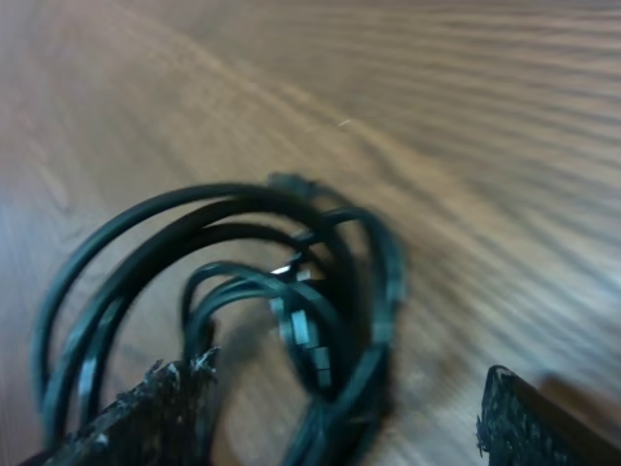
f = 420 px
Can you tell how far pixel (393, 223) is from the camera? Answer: Somewhere near 16.4 centimetres.
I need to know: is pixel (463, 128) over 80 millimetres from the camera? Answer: Yes
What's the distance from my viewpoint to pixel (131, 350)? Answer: Looks like 24.2 centimetres.
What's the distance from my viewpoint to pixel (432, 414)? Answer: Depth: 13.3 centimetres.
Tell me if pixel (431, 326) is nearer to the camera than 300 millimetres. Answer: Yes
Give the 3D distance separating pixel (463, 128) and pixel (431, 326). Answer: Around 7.6 centimetres.
